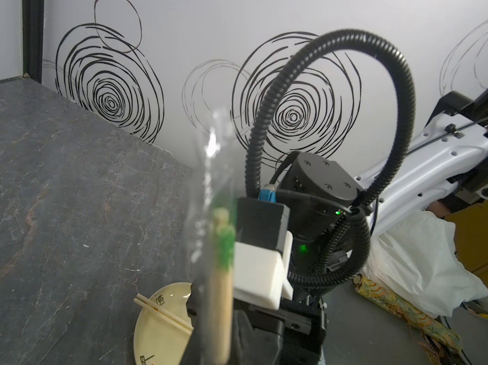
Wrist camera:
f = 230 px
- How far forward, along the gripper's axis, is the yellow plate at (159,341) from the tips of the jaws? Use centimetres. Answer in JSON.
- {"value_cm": 13}
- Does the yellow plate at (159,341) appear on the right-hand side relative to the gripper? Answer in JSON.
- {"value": false}
